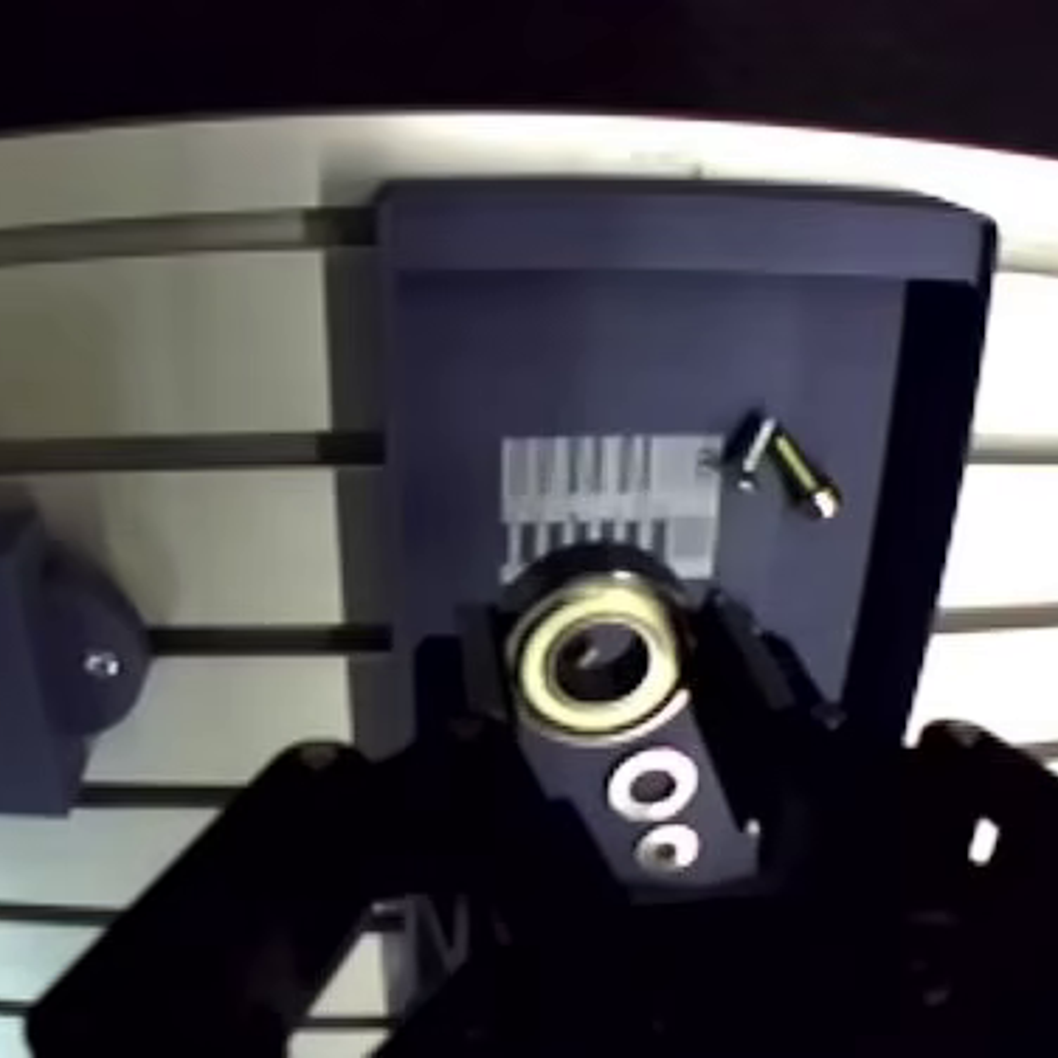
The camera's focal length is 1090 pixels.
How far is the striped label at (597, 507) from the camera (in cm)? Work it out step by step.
Actual span ≈ 5.0 cm
Endpoints: (503, 510), (719, 504)
Span in pixels = √((719 − 503)² + (510 − 504)²) = 216 px
Distance from the camera = focal length × actual span / span in pixels = 1090 × 5.0 / 216 = 25.2 cm
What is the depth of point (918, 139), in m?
0.21
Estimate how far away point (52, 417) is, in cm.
23.5
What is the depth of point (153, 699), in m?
0.27
